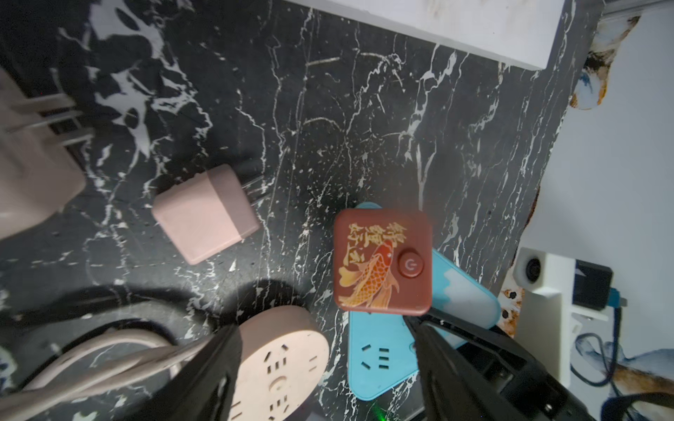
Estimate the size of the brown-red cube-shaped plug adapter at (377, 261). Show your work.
Physical size ≈ 5.4 cm
Endpoints: (333, 261), (431, 262)
Size in pixels = sqrt((431 - 333)^2 + (262 - 261)^2) = 98 px
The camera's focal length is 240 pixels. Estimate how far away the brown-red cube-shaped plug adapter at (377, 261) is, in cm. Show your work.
Depth = focal length * physical size / size in pixels = 240 * 5.4 / 98 = 13.2 cm
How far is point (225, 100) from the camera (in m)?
0.142
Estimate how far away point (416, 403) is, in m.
0.412
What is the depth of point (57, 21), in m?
0.102
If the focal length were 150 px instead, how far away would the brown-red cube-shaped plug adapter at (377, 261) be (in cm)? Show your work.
Depth = focal length * physical size / size in pixels = 150 * 5.4 / 98 = 8.3 cm
